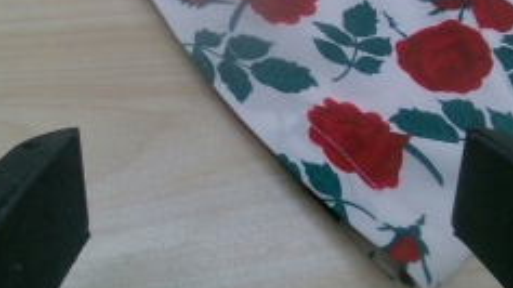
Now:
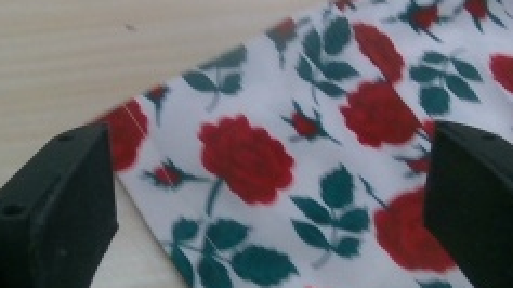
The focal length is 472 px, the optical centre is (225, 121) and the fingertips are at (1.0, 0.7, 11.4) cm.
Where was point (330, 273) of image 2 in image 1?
[349, 86]
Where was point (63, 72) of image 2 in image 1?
out of view
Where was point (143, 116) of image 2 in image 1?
out of view
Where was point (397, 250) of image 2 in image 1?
[418, 73]
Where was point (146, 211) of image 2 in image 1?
[170, 19]
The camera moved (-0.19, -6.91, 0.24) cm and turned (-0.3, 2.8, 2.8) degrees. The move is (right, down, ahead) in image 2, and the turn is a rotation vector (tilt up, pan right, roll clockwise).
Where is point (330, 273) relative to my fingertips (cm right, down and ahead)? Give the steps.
In image 1: (349, 86)
Lens distortion: small
With the camera's turn undone = (349, 86) rotated by (0.3, -2.8, -2.8) degrees = (323, 79)
Parallax in y = 79 - 273 = -194 px
Pixels from centre = 79 - 121 = -42 px
Depth = (focal length * move down - pixels from centre * move ahead) / parallax = (472 * (-6.91) - (-42) * 0.24) / (-194) = (-3261.52 - (-10.08)) / (-194) = -3251.44 / (-194) = 16.8 cm
Right of the camera = (x - centre x) * depth / focal length = (330 - 225) * 16.8 / 472 = 3.7 cm
Down from the camera = (y - centre y) * depth / focal length = (273 - 121) * 16.8 / 472 = 5.4 cm
From the fingertips = (right, down, depth) - fingertips = (3.7, 5.4, 16.8) - (1.0, 0.7, 11.4) = (2.7, 4.7, 5.4) cm
Between the fingers? no
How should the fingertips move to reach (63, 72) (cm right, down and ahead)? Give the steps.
In image 1: out of view, so can't triangulate
Depth ~ 19.7 cm
Right of the camera = (x - centre x) * depth / focal length = (63 - 225) * 19.7 / 472 = -6.8 cm
Down from the camera = (y - centre y) * depth / focal length = (72 - 121) * 19.7 / 472 = -2.0 cm
From the fingertips = (right, down, depth) - fingertips = (-6.8, -2.0, 19.7) - (1.0, 0.7, 11.4) = (-7.8, -2.7, 8.3) cm
Between the fingers? no
